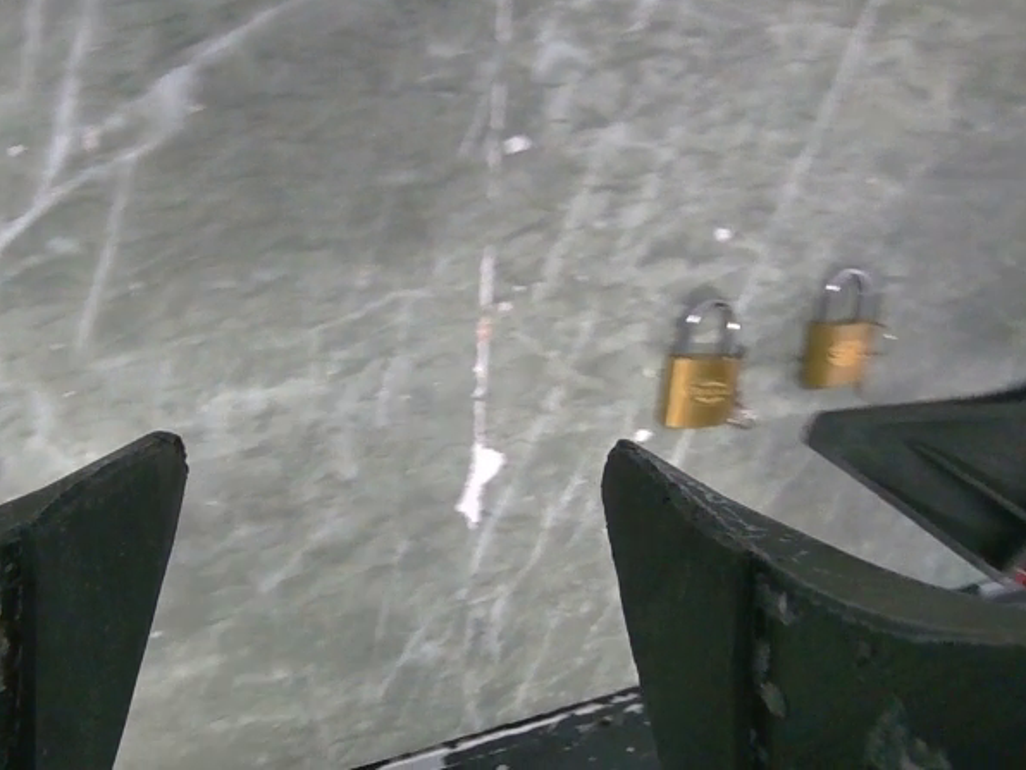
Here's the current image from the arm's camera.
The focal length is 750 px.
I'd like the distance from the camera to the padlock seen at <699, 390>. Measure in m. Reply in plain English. Relative to the camera, the padlock seen at <699, 390> sits at a depth of 0.323 m.
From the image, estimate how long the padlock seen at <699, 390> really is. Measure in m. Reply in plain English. The longest measurement of the padlock seen at <699, 390> is around 0.057 m.
